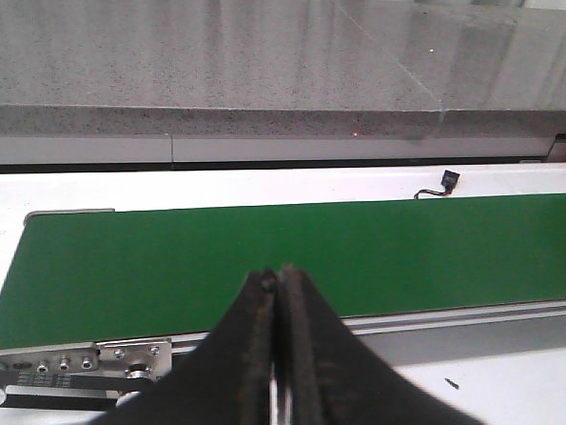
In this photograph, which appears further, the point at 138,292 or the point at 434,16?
the point at 434,16

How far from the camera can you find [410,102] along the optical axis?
66.2 centimetres

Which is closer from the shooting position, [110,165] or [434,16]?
[110,165]

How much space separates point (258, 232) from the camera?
447mm

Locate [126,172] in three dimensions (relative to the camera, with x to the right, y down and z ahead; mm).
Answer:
(-209, -53, 618)

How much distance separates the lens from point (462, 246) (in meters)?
0.458

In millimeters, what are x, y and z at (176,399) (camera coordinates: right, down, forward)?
(-14, 25, 64)

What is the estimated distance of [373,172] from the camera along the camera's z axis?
687 mm

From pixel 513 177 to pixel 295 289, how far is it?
27.78 inches

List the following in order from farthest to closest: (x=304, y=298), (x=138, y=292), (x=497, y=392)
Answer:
(x=497, y=392) > (x=138, y=292) > (x=304, y=298)

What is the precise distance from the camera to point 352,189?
25.40 inches

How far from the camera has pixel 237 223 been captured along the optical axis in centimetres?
45.4

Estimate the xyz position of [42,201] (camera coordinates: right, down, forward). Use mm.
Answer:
(-287, -13, 555)

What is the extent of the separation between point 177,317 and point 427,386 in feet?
0.739

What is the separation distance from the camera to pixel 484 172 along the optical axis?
72.0cm

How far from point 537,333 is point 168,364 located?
358mm

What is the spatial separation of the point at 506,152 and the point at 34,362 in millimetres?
696

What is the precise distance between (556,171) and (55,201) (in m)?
0.729

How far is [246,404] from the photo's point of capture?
0.064m

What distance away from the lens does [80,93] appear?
57.7 cm

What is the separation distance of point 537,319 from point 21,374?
0.467 m

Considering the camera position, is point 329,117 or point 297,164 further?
point 297,164

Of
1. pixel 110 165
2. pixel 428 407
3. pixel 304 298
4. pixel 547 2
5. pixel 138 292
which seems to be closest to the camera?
pixel 428 407
